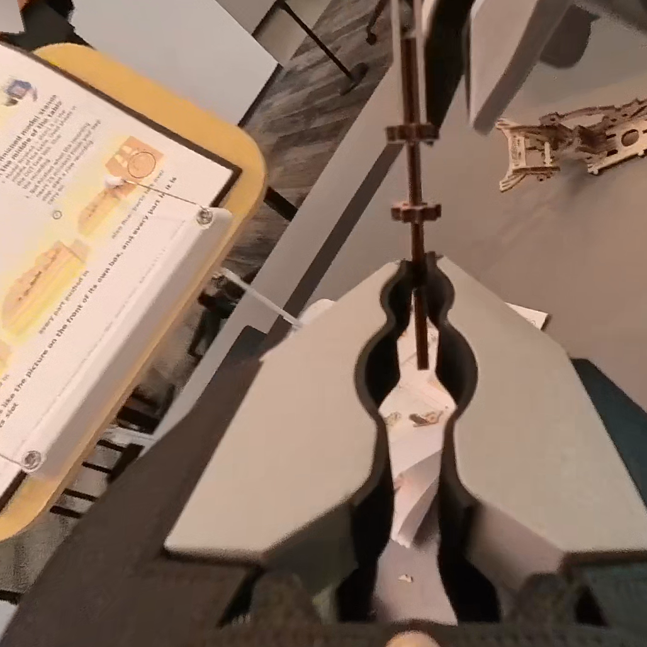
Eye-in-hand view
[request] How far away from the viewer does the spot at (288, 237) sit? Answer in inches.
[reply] 29.1 in.
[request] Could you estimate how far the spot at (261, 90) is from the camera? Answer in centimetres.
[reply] It's roughly 492.6 cm from the lens.
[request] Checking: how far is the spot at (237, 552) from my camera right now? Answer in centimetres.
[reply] Depth: 6.7 cm.
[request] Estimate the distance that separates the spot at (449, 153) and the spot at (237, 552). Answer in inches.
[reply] 20.6 in
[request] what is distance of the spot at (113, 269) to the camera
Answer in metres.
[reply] 0.398 m from the camera.
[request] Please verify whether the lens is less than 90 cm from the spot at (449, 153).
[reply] Yes.
